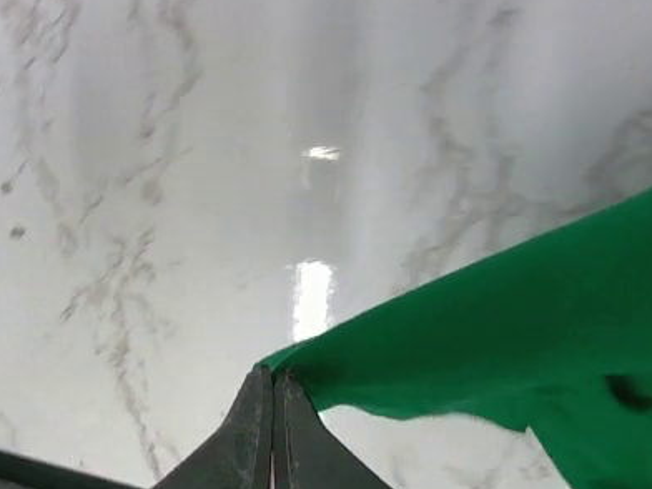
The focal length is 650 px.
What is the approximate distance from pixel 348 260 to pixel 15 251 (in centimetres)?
19.6

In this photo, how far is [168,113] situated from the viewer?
0.321 metres

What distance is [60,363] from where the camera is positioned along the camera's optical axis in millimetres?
360

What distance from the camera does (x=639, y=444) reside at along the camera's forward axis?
9.91 inches

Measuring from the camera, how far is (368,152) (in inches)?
11.55

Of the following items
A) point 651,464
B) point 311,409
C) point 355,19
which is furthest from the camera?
point 355,19

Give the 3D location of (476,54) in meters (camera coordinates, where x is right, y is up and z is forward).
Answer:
(0.061, 0.077, 0.276)

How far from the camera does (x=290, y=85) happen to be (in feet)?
0.986

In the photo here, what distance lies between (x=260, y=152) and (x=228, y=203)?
0.098 feet

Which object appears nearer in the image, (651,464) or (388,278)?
(651,464)

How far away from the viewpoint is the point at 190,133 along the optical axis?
319 millimetres

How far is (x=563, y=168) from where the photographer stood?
0.271 meters

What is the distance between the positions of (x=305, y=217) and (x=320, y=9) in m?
0.091

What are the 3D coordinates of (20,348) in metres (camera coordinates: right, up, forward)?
(-0.180, -0.061, 0.368)

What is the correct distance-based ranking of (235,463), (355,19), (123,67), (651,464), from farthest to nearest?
(123,67)
(355,19)
(651,464)
(235,463)

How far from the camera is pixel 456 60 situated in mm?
278

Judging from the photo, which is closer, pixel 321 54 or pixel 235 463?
pixel 235 463

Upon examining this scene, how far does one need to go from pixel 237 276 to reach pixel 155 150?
76mm

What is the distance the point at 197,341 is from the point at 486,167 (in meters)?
0.165

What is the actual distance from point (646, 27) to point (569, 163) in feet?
0.181

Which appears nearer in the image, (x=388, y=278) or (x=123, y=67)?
(x=388, y=278)

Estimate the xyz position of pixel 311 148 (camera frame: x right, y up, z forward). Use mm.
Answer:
(-7, 43, 301)

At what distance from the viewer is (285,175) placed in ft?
1.004
